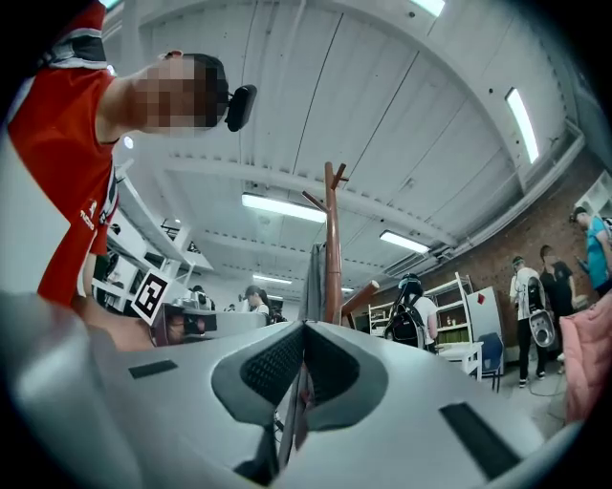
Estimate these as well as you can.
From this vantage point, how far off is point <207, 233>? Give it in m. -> 3.05
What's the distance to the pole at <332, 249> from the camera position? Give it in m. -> 0.33
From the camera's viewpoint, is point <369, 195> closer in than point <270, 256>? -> Yes
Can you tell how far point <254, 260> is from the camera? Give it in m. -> 3.88
